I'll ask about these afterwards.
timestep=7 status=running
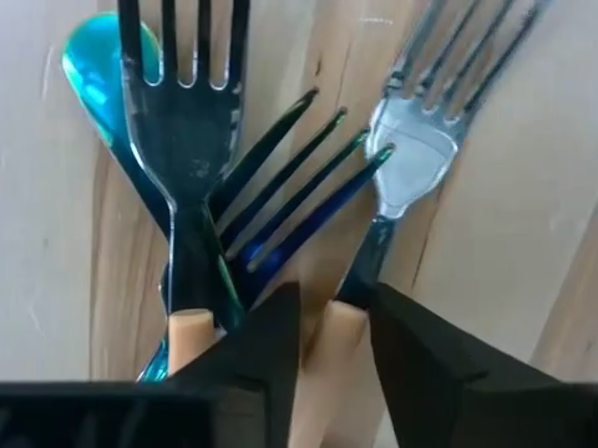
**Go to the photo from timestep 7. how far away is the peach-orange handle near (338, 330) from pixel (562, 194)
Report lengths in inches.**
Somewhere around 2.7 inches.

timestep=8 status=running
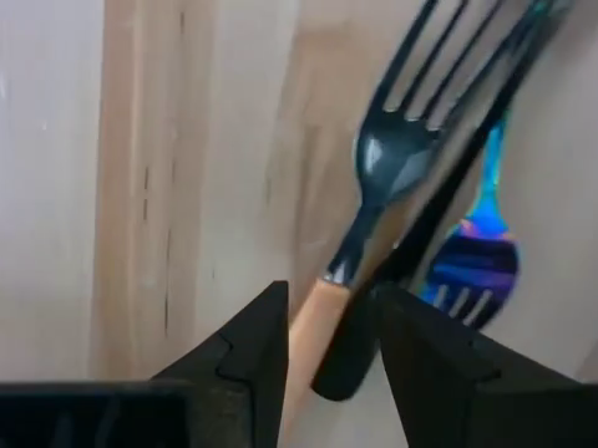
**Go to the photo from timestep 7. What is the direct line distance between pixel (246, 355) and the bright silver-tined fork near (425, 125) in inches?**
Roughly 2.4 inches in a straight line.

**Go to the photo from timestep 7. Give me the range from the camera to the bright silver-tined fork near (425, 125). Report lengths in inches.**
3.5 inches from the camera.

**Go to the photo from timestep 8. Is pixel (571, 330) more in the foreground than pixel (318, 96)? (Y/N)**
N

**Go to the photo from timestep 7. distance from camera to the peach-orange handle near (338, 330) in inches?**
3.7 inches.

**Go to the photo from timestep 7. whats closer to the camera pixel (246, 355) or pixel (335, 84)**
Pixel (246, 355), by the look of it.

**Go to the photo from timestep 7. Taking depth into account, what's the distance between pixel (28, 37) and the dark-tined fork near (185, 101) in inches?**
1.3 inches

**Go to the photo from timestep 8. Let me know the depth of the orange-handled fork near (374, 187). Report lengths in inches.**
It's roughly 4.4 inches from the lens.

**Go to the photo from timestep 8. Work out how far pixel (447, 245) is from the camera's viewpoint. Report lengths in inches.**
Approximately 4.6 inches.

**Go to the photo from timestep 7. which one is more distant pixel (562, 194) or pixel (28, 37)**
The farther one is pixel (562, 194).

